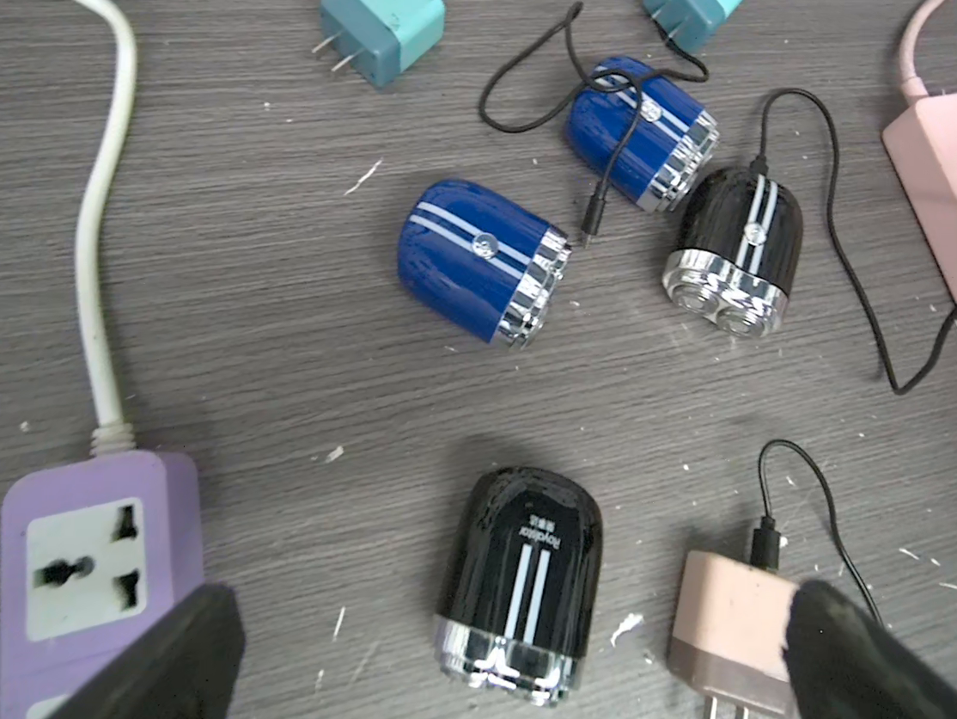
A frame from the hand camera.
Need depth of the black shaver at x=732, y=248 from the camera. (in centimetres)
25.5
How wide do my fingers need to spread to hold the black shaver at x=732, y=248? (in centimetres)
5.4
